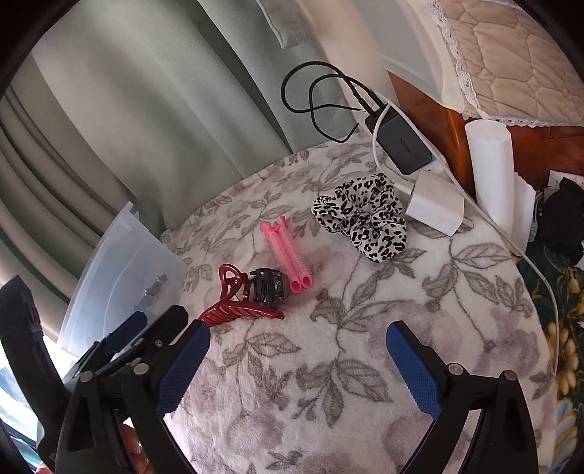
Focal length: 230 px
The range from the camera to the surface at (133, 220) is 27.5 cm.
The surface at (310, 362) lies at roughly 17.1 cm from the camera.
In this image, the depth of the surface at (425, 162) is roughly 18.8 cm.
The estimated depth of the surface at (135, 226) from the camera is 27.7 cm.
